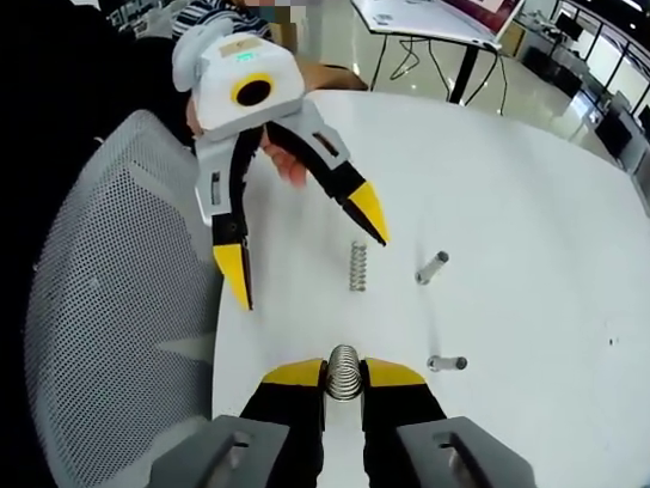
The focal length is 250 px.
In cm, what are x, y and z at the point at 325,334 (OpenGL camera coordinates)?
(0.0, -8.7, -23.3)

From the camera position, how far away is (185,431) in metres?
0.18

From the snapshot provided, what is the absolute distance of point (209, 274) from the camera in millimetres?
273

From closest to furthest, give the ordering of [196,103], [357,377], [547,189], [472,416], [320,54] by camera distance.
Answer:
[357,377] < [196,103] < [472,416] < [547,189] < [320,54]

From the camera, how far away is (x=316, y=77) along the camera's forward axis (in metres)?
0.41

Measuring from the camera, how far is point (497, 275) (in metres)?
0.25

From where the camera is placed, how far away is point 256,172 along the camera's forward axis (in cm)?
32.9

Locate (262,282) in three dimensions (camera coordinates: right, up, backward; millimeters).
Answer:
(-66, -40, -259)

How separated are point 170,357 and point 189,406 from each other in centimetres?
5.9

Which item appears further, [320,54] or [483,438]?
[320,54]

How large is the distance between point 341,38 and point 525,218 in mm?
2523

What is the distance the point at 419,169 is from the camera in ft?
1.06

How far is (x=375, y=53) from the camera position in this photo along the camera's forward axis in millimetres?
1930

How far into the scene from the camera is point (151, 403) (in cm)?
16.5

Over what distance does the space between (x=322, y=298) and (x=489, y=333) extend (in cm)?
18.8

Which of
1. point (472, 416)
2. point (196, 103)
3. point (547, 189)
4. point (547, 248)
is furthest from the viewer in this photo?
point (547, 189)

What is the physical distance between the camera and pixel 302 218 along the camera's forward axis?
292mm

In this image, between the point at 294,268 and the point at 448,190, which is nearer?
the point at 294,268

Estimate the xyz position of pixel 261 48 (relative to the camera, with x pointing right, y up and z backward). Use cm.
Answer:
(-3.9, 11.5, -11.3)

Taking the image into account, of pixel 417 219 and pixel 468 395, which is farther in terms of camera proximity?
pixel 417 219

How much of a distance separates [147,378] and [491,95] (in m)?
2.85

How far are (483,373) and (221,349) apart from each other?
0.902 ft

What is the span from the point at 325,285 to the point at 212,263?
13.7 centimetres
